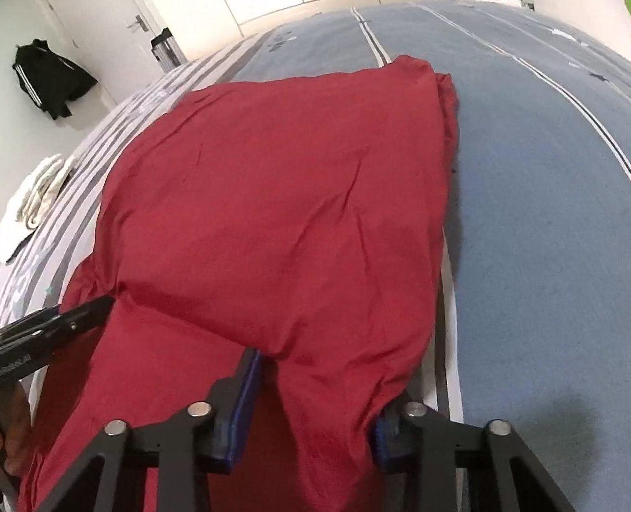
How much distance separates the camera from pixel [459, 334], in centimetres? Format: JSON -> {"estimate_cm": 9.9}
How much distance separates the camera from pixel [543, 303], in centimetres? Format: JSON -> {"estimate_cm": 9.3}
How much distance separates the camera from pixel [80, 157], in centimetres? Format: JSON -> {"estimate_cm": 62.1}
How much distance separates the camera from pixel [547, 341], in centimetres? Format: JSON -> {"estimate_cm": 8.5}
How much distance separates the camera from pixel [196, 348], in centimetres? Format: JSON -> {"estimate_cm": 11.2}
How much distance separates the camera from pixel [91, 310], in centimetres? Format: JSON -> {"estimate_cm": 14.1}
